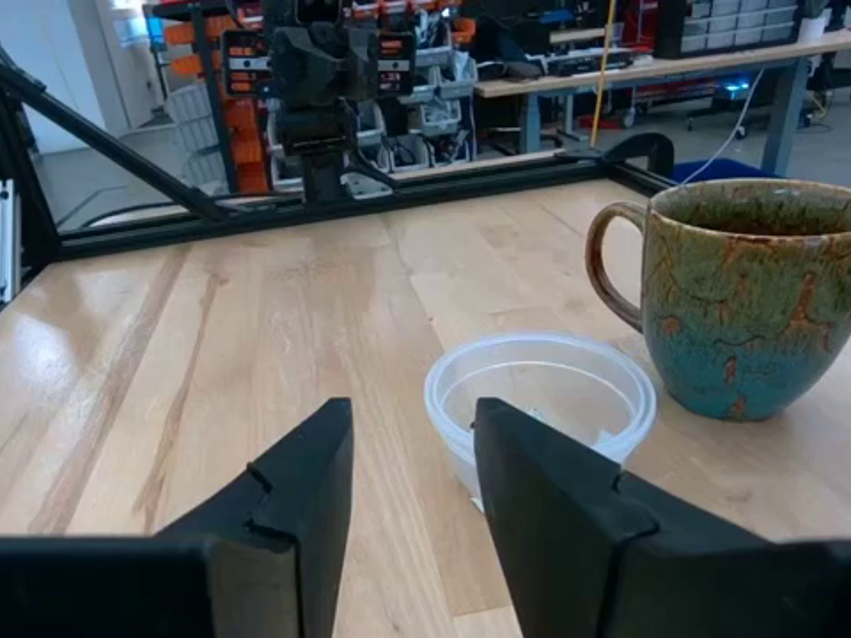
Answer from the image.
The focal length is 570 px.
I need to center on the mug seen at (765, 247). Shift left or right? Right.
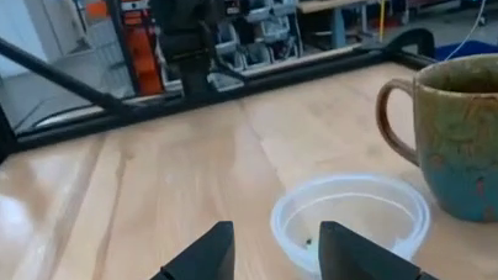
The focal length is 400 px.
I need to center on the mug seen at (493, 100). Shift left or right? Right.
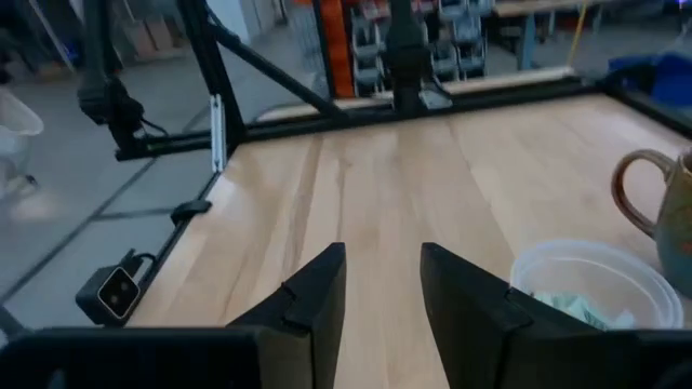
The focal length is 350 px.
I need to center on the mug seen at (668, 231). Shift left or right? Right.
